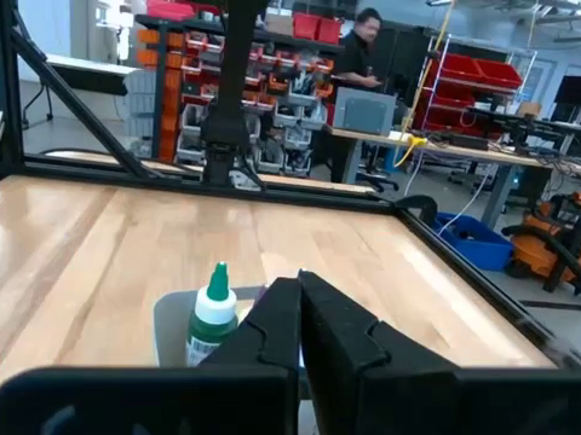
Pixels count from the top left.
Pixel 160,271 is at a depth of 0.46 m.
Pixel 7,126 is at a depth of 0.60 m.
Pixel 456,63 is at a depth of 3.74 m.
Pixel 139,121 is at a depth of 2.59 m.
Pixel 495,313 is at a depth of 0.52 m.
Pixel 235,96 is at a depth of 0.64 m.
